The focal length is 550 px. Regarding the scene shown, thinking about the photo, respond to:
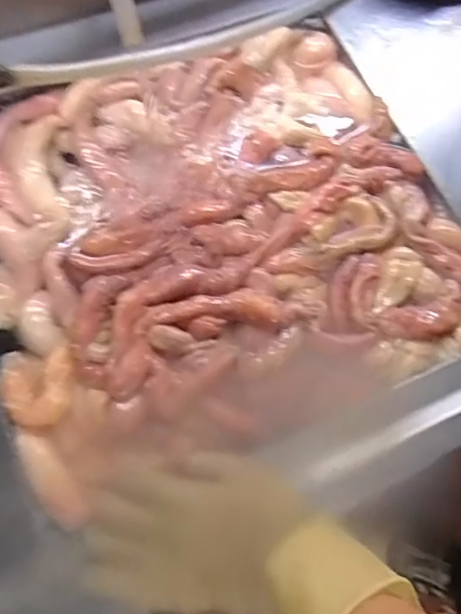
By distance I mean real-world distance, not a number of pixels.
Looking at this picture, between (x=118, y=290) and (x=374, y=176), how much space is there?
1.024ft

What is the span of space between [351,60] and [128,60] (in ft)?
1.054

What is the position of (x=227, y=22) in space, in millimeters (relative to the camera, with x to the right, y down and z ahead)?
(-4, -382, 706)

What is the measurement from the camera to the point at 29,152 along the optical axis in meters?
0.636

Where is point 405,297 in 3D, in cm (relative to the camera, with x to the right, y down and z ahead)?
(18.5, -1.1, 56.9)

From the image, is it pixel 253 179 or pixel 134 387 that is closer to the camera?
pixel 134 387

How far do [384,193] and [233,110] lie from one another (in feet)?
0.685

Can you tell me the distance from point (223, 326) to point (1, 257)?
0.835 ft

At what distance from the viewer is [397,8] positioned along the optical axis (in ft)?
2.302

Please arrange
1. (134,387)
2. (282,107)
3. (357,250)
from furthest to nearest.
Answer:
(282,107), (357,250), (134,387)

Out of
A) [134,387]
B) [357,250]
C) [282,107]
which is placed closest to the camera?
[134,387]

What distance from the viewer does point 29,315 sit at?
57.1 centimetres

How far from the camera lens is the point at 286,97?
65.6 cm

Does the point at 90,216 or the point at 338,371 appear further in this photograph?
the point at 90,216

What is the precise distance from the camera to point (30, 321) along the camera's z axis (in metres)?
0.569

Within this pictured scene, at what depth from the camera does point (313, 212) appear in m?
0.592

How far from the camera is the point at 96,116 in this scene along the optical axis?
653 millimetres

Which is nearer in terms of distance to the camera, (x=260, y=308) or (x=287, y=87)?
(x=260, y=308)

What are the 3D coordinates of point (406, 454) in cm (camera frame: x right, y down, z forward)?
(16.4, 13.5, 51.2)

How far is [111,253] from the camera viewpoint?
0.586m

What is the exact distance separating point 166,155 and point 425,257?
316mm

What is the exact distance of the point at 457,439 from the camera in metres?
0.511

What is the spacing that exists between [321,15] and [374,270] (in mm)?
378
